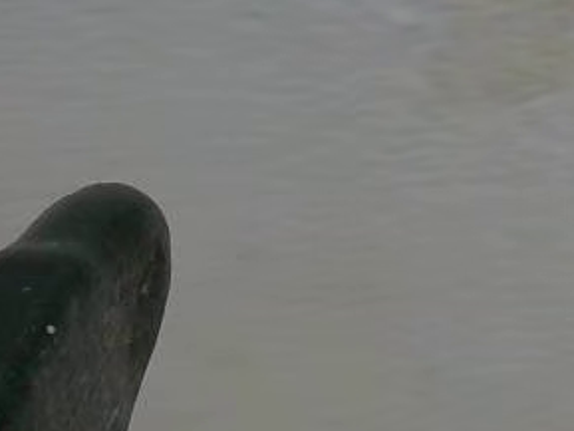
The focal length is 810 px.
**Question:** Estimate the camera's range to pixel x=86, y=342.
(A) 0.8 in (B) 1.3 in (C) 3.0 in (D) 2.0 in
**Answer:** C

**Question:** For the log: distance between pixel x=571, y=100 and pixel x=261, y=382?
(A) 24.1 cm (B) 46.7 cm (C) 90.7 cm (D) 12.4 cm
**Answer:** D

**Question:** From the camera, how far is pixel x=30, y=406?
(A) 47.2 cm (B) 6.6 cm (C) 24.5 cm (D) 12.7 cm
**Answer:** B

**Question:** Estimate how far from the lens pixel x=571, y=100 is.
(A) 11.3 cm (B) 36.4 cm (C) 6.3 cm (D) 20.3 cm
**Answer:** D

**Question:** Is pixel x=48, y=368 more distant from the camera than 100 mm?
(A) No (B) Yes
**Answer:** A

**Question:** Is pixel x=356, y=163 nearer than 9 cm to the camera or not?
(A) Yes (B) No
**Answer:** B

